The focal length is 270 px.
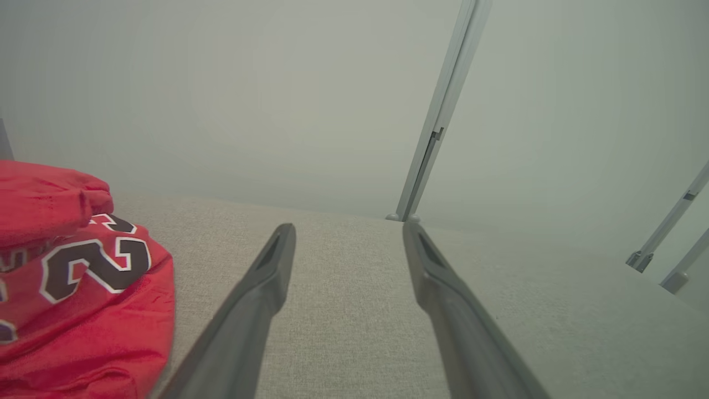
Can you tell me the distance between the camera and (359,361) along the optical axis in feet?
0.726

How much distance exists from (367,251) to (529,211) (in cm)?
75.2

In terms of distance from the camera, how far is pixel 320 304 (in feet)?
0.871

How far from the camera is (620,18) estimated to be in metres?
0.614

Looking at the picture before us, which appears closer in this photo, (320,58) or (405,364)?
(405,364)

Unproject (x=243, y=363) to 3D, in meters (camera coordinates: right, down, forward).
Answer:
(-0.027, 0.036, 0.064)

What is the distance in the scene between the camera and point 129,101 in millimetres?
572

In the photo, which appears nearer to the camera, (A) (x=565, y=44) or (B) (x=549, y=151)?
(A) (x=565, y=44)

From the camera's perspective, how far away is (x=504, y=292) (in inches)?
13.56

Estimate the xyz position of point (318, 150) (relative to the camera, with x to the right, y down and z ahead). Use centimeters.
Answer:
(-9.2, -15.5, 68.9)

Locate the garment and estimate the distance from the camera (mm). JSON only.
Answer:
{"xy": [77, 288], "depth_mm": 179}

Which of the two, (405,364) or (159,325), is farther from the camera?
(405,364)

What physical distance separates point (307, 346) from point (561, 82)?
33.96 inches

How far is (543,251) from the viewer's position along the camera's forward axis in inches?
19.86

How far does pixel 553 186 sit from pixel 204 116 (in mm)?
998

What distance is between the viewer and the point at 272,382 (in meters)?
0.194

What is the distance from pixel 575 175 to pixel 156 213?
1066 mm

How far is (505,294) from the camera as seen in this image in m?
0.341
